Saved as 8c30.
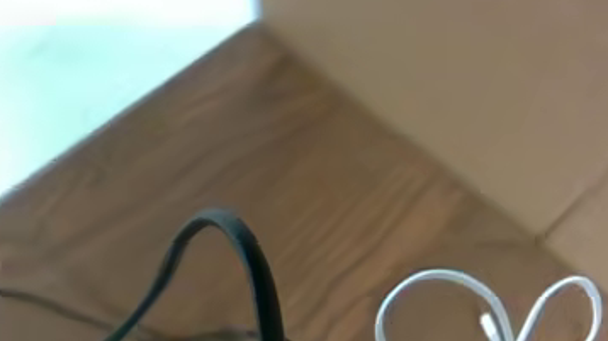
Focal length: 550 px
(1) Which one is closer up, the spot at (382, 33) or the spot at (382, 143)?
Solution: spot at (382, 33)
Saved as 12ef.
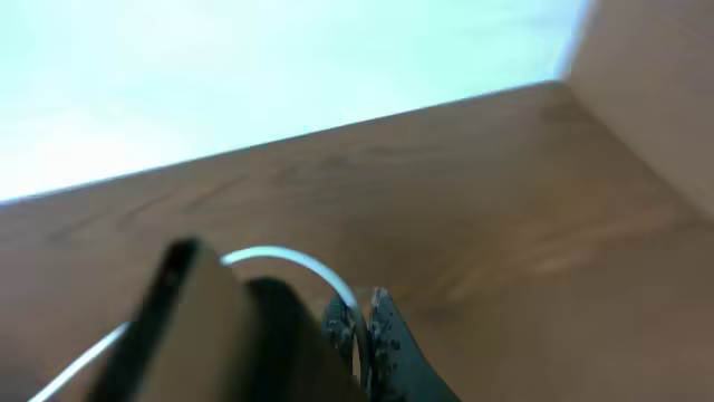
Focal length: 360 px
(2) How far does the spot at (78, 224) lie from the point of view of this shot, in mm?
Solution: 557
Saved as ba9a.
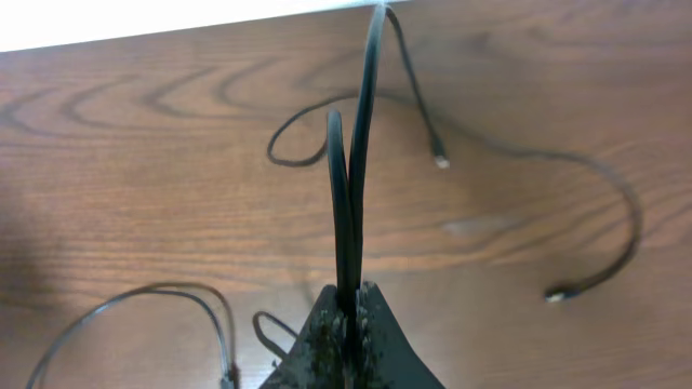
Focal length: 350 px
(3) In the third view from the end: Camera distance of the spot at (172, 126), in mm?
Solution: 618
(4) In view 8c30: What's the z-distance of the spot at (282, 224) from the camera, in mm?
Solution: 554
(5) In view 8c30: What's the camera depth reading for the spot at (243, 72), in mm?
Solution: 662
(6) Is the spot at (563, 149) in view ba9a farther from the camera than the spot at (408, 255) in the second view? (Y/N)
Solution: N
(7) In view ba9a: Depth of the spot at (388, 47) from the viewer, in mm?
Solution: 459
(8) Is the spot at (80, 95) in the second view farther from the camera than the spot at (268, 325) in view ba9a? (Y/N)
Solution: Y
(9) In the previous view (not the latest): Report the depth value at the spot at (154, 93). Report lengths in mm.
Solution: 505
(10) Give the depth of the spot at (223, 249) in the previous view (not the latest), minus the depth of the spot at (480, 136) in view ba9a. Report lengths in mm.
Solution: 88
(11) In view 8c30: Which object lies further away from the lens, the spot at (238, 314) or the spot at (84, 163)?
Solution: spot at (84, 163)
